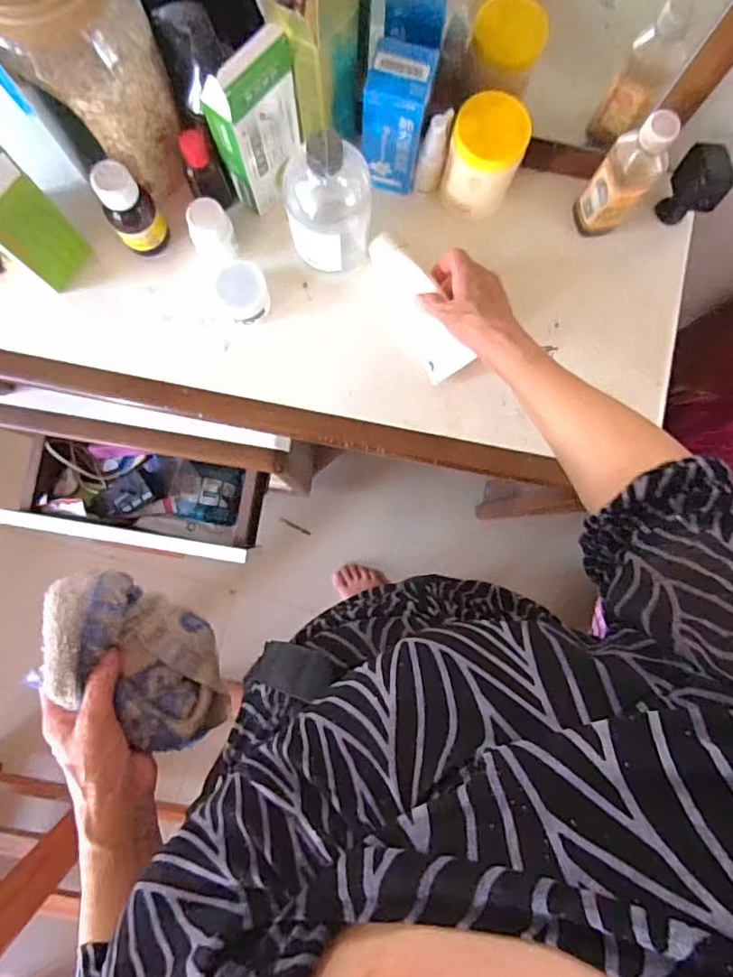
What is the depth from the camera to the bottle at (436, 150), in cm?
56.3
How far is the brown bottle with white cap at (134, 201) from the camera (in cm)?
54.2
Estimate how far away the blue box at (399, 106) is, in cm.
54.1
